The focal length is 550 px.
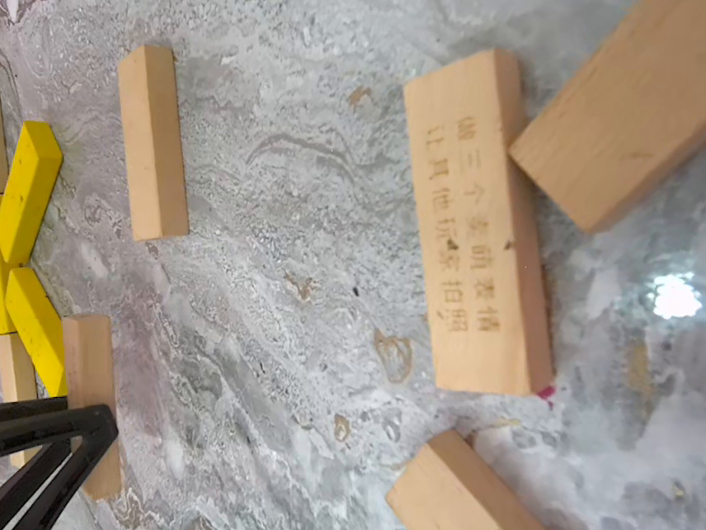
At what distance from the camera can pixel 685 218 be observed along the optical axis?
0.127 meters

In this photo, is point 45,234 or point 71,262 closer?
point 71,262

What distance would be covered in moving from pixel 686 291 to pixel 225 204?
152 millimetres

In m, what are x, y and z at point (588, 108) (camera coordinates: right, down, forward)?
(0.046, -0.029, 0.123)

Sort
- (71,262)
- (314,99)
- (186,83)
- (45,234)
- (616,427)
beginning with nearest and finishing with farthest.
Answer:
(616,427), (314,99), (186,83), (71,262), (45,234)

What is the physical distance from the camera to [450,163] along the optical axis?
142 millimetres

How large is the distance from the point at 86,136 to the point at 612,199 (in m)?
0.262

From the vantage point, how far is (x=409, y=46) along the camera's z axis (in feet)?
0.535

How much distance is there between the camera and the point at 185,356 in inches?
9.59

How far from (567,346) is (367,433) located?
7.0 cm

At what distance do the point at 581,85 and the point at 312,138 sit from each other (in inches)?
3.47

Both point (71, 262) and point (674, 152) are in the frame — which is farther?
point (71, 262)

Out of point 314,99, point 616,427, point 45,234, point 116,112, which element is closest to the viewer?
point 616,427

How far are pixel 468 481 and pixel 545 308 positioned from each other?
0.046m

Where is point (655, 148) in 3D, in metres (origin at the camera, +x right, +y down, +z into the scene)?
(0.056, -0.021, 0.116)

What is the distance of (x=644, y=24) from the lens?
4.56 inches

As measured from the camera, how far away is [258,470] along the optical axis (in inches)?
8.58

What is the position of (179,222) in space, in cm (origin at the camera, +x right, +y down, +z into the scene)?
(-7.5, -1.7, 23.0)

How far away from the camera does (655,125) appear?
116 millimetres

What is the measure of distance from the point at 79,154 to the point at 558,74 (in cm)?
25.2

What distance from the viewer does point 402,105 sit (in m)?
0.166

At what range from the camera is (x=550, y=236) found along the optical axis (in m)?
0.144

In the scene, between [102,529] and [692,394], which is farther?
[102,529]
